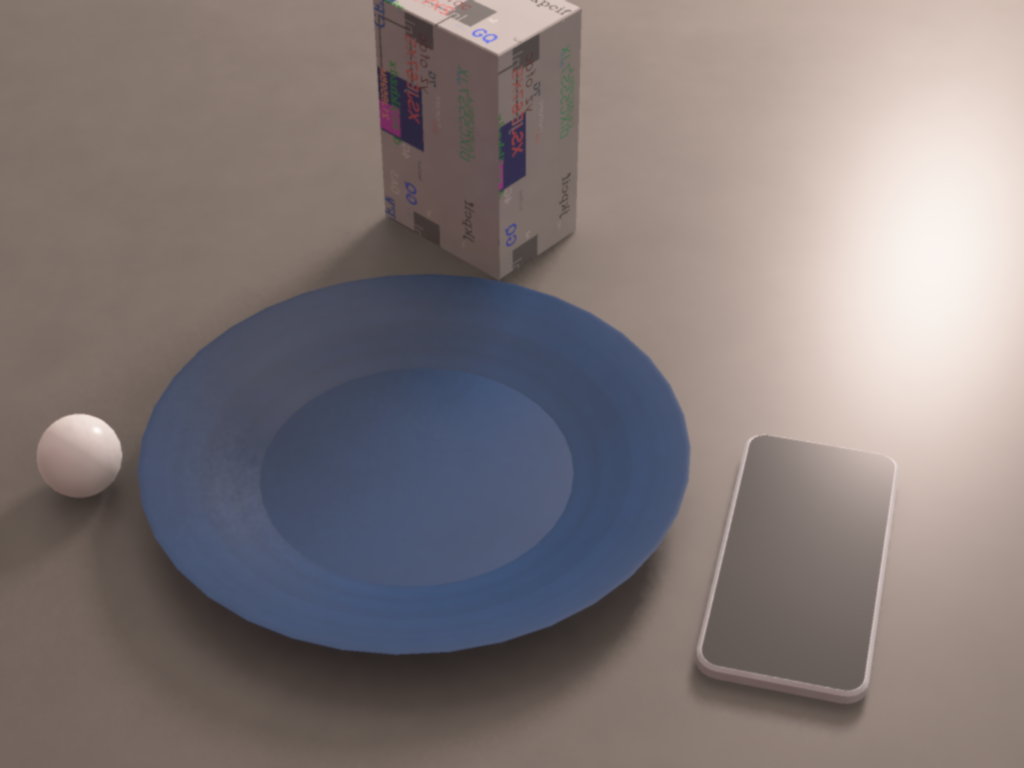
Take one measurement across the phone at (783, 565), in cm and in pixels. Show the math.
True size: about 7.5 cm
Endpoints: (719, 554), (882, 582)
Size in pixels = sqrt((882 - 719)^2 + (582 - 554)^2) = 165 px
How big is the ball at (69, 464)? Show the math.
True size: about 3.9 cm
Endpoints: (49, 485), (108, 427)
Size in pixels = sqrt((108 - 49)^2 + (485 - 427)^2) = 83 px
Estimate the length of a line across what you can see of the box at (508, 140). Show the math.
True size: about 11.0 cm
Endpoints: (381, 140), (577, 140)
Size in pixels = 577 - 381 = 196 px
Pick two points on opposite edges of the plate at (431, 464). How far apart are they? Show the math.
True size: about 26.2 cm
Endpoints: (139, 464), (689, 464)
Size in pixels = 689 - 139 = 550 px
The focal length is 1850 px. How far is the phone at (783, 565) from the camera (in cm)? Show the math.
Distance = focal length * true size / size in pixels = 1850 * 7.5 / 165 = 84.1 cm
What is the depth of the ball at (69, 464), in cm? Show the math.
Distance = focal length * true size / size in pixels = 1850 * 3.9 / 83 = 86.9 cm
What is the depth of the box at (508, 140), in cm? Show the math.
Distance = focal length * true size / size in pixels = 1850 * 11.0 / 196 = 103.8 cm
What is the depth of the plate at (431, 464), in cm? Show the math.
Distance = focal length * true size / size in pixels = 1850 * 26.2 / 550 = 88.1 cm
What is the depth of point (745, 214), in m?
1.067
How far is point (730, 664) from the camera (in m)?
0.804
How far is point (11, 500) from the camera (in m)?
0.892
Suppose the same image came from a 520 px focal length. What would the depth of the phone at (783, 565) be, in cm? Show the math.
Distance = focal length * true size / size in pixels = 520 * 7.5 / 165 = 23.6 cm
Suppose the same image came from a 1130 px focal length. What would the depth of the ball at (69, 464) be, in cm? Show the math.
Distance = focal length * true size / size in pixels = 1130 * 3.9 / 83 = 53.1 cm
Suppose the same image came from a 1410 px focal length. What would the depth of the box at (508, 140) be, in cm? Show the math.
Distance = focal length * true size / size in pixels = 1410 * 11.0 / 196 = 79.1 cm
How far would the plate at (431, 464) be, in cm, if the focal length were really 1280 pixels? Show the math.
Distance = focal length * true size / size in pixels = 1280 * 26.2 / 550 = 61.0 cm
